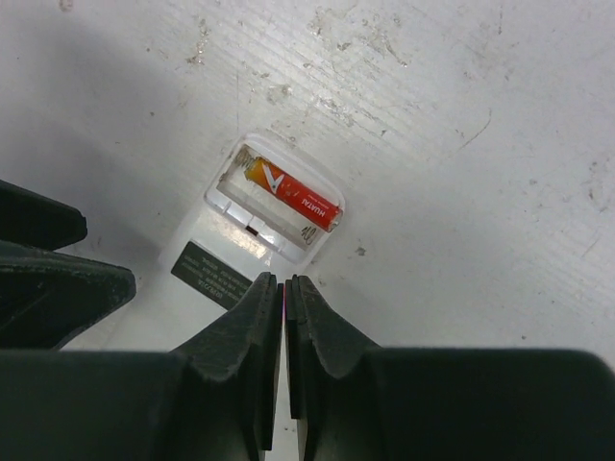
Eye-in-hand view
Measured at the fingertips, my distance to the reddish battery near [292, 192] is 1.4in.
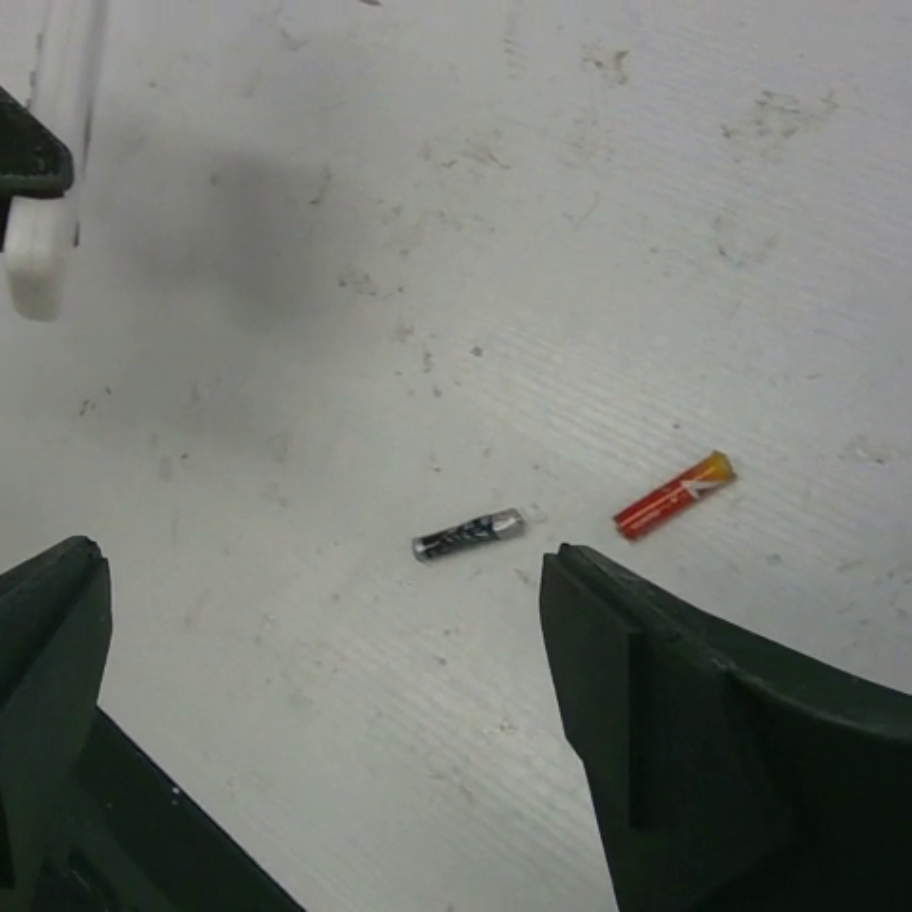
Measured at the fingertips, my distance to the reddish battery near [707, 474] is 7.2in.
